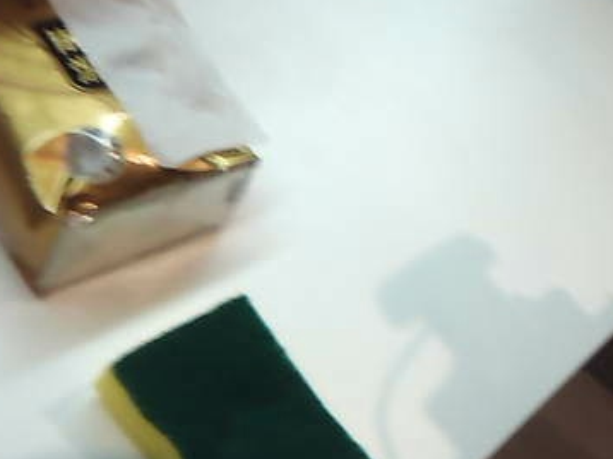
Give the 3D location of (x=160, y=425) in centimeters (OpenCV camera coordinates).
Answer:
(-5.6, 7.5, 30.0)

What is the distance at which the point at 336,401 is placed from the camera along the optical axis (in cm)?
36.7

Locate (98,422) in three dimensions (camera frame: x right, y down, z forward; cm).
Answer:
(-8.3, 7.8, 31.7)

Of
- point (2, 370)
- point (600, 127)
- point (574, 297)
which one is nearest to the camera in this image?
point (2, 370)

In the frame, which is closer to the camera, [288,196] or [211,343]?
[211,343]

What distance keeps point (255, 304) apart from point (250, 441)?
0.09m

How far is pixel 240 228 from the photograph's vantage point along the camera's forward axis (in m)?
0.40

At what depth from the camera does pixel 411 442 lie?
1.217 ft

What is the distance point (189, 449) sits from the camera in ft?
0.98

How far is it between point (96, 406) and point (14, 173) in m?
0.10

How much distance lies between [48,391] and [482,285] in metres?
0.25

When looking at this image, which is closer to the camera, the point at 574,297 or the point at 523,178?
the point at 574,297

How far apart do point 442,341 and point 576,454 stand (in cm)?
112.7

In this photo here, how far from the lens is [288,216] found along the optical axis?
42.3cm

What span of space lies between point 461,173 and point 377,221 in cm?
9.0

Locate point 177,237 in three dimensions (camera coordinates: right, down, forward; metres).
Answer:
(-0.061, 0.004, 0.374)

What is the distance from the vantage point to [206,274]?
37.9cm

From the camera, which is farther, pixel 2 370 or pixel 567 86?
pixel 567 86

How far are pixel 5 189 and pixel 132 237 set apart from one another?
0.05 metres

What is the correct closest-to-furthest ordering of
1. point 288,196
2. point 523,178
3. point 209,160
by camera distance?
point 209,160, point 288,196, point 523,178

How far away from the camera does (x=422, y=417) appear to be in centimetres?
38.2

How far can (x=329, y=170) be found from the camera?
0.46 metres

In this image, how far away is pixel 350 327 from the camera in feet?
1.30
